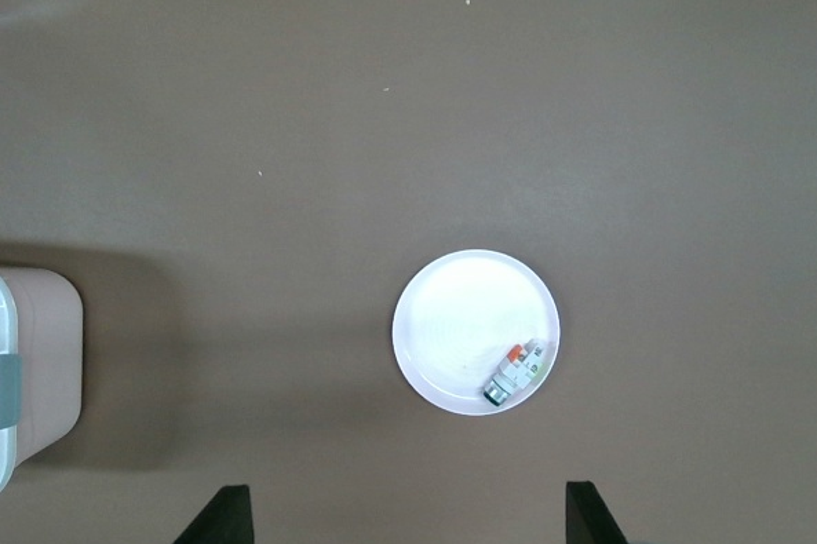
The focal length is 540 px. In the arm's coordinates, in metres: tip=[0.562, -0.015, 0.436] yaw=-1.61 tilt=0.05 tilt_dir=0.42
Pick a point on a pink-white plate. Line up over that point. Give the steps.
Pink-white plate: at (455, 327)
Going straight down, the gripper lands at: (439, 323)
Error right in the picture ≈ 0.018 m
Error up in the picture ≈ -0.003 m
Picture right, in the arm's axes = (cos(yaw), sin(yaw)) = (cos(-1.61), sin(-1.61)) = (-0.039, -0.999)
Picture up, in the arm's axes = (-sin(yaw), cos(yaw)) = (0.999, -0.039)
Move = error right × picture right + error up × picture up = 0.018 × (-0.039, -0.999) + (-0.003) × (0.999, -0.039) = (-0.004, -0.018) m
New position = tip + move = (0.562, -0.015) + (-0.004, -0.018) = (0.558, -0.033) m
Distance to move = √((-0.004)² + (-0.018)²) = 0.018 m
Lined up before moving (within 0.02 m)? 0.018 < 0.02, so yes
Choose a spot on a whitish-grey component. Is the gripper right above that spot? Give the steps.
Whitish-grey component: at (513, 373)
Going straight down, the gripper lands at: (439, 323)
Error right in the picture ≈ 0.080 m
Error up in the picture ≈ -0.052 m
Picture right, in the arm's axes = (cos(yaw), sin(yaw)) = (cos(-1.61), sin(-1.61)) = (-0.039, -0.999)
Picture up, in the arm's axes = (-sin(yaw), cos(yaw)) = (0.999, -0.039)
Move = error right × picture right + error up × picture up = 0.080 × (-0.039, -0.999) + (-0.052) × (0.999, -0.039) = (-0.055, -0.078) m
New position = tip + move = (0.562, -0.015) + (-0.055, -0.078) = (0.507, -0.093) m
Distance to move = √((-0.055)² + (-0.078)²) = 0.095 m
Lined up (within 0.02 m)? 0.095 ≥ 0.02, so no
